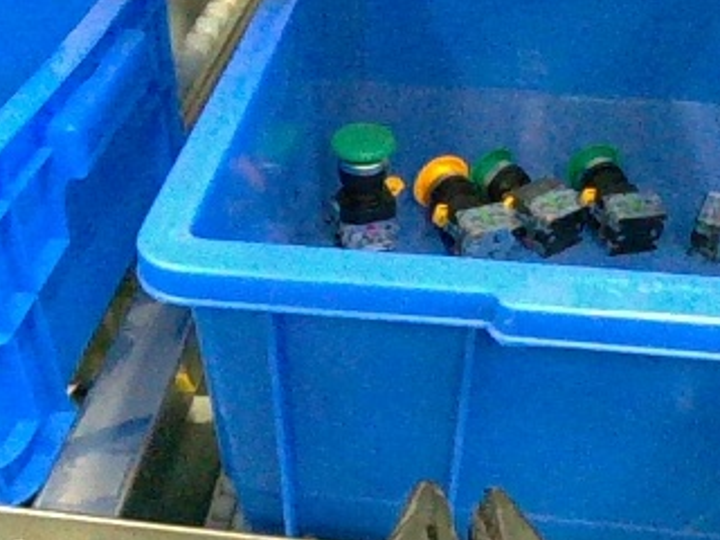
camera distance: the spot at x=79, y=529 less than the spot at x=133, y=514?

Yes.

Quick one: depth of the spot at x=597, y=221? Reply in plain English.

The estimated depth of the spot at x=597, y=221 from the camera is 23.1 inches.

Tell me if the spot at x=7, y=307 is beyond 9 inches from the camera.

Yes.

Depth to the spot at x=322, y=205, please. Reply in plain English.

The photo places the spot at x=322, y=205 at a depth of 22.6 inches.

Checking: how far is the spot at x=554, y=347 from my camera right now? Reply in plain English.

The spot at x=554, y=347 sits 11.6 inches from the camera.

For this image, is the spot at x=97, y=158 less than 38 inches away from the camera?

Yes.

